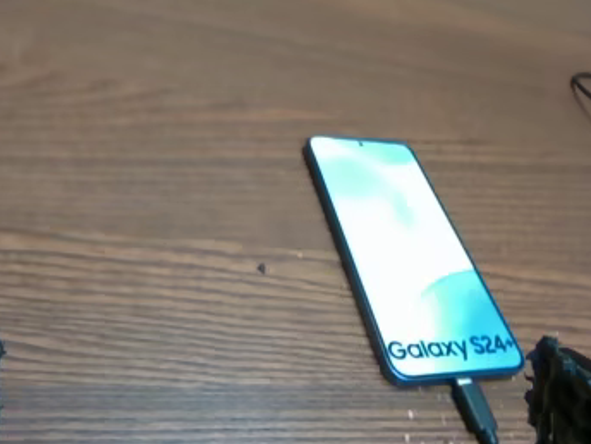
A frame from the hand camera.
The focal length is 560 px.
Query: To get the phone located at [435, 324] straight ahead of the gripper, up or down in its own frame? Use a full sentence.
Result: For pointing at the phone located at [435, 324], the required vertical shift in the gripper's frame is down.
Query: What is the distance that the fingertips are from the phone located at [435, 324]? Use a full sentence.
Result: The straight-line distance between the gripper tips and the phone located at [435, 324] is 191 mm.
